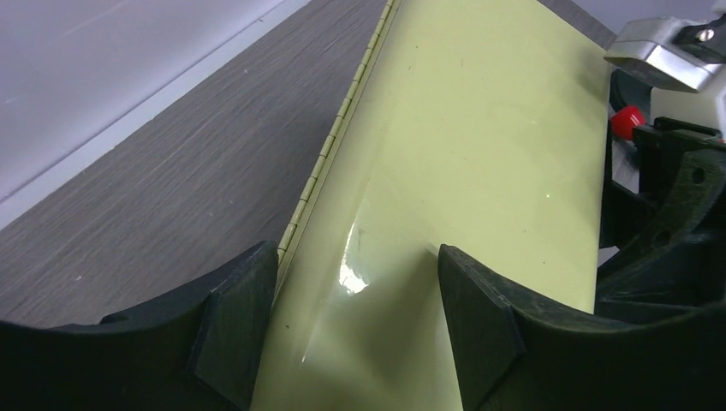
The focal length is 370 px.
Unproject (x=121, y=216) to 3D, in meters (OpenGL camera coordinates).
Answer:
(-0.207, -0.008, -0.315)

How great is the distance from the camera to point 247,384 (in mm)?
112

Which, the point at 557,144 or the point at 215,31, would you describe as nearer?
the point at 557,144

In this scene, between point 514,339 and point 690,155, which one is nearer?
point 514,339

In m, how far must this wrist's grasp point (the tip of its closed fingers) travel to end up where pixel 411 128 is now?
0.058

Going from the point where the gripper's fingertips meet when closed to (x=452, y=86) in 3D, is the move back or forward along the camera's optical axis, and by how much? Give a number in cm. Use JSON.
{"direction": "forward", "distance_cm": 2.8}

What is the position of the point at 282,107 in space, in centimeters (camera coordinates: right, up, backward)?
(-8.4, 10.3, -38.6)

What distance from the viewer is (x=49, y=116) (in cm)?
29.4

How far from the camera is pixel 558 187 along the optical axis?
18.6 cm

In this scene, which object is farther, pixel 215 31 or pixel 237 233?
pixel 215 31

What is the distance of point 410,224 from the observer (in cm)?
14.5

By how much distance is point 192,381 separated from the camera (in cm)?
7.6

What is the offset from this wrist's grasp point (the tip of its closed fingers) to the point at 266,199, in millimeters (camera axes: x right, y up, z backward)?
(-87, 24, -199)

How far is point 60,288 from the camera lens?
28.7 centimetres

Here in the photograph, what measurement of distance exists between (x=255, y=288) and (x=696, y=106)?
0.240 metres

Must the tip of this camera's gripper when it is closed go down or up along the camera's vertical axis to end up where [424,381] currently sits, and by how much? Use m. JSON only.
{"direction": "down", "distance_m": 0.043}

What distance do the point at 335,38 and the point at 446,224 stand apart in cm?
35.4

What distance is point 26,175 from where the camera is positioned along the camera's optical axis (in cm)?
30.9

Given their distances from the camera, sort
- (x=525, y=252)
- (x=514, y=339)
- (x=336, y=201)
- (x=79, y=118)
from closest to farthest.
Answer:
(x=514, y=339) < (x=336, y=201) < (x=525, y=252) < (x=79, y=118)

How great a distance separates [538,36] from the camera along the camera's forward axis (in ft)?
0.726

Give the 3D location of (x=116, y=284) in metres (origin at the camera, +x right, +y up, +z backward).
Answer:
(-0.199, -0.063, -0.297)

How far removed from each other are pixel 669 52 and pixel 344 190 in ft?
0.613

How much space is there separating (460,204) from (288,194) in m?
0.227

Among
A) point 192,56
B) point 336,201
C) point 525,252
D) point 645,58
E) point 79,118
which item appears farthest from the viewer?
point 192,56

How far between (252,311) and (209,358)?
1.30 inches

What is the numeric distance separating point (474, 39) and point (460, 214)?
10.1 cm

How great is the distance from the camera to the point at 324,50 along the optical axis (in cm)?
42.3
